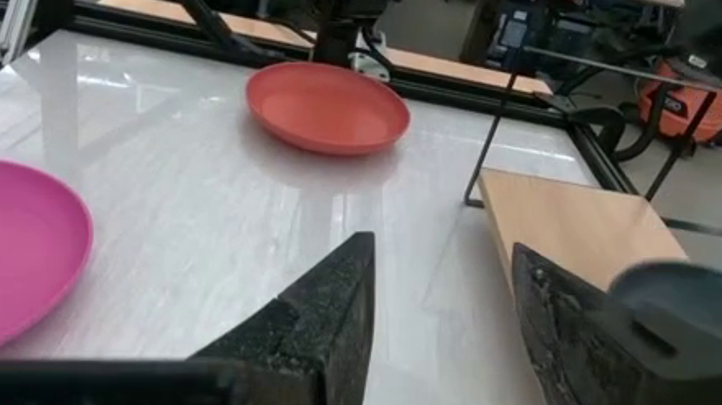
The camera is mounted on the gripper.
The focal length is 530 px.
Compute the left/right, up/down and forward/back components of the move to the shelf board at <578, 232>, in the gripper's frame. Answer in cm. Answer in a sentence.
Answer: Shift 16.9 centimetres to the right, 17.9 centimetres down and 34.1 centimetres forward.
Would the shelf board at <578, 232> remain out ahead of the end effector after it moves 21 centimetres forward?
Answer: yep
